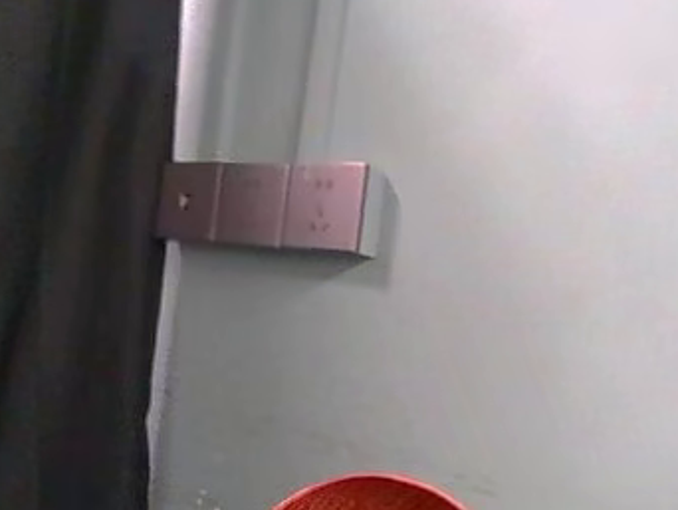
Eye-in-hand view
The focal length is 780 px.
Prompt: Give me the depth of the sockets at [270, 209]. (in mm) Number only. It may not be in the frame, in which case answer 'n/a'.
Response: 796

